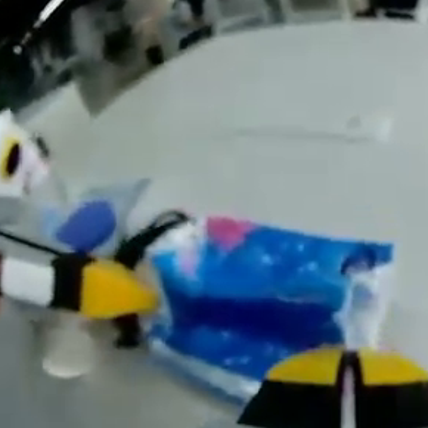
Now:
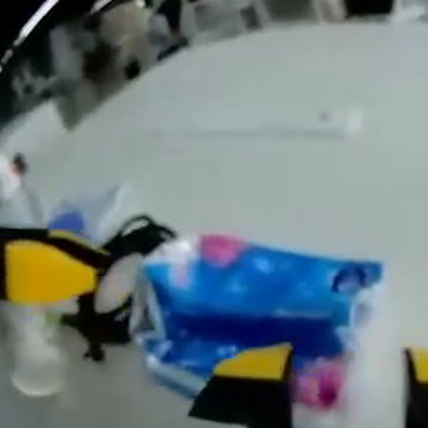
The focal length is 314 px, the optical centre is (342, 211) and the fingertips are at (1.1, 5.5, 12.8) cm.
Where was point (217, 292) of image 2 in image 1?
[224, 277]
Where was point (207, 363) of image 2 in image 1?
[210, 349]
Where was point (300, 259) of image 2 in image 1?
[310, 240]
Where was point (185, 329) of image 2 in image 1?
[192, 317]
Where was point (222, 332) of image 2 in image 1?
[226, 322]
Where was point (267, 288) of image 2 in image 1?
[274, 272]
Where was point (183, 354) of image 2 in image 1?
[189, 340]
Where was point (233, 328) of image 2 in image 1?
[237, 318]
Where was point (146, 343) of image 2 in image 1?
[154, 328]
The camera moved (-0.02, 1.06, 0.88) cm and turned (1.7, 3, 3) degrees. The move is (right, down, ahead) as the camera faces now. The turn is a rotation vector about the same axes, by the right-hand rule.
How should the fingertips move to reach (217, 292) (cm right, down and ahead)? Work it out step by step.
In image 1: (224, 277)
Lens distortion: too large to triangulate
Estimated depth ≈ 17.4 cm
Right of the camera ≈ -7.5 cm
Down from the camera ≈ 4.9 cm
Offset = (right, down, depth) - fingertips = (-7.5, 4.9, 17.4) - (1.1, 5.5, 12.8) = (-8.6, -0.6, 4.6) cm
Is that point where the fingertips would close? no
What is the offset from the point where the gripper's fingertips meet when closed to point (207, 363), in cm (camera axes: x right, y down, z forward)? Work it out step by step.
In image 1: (210, 349)
Lens distortion: too large to triangulate
Estimated depth ≈ 15.1 cm
Right of the camera ≈ -7.7 cm
Down from the camera ≈ 8.7 cm
Offset = (right, down, depth) - fingertips = (-7.7, 8.7, 15.1) - (1.1, 5.5, 12.8) = (-8.8, 3.2, 2.3) cm
Is that point where the fingertips would close? no
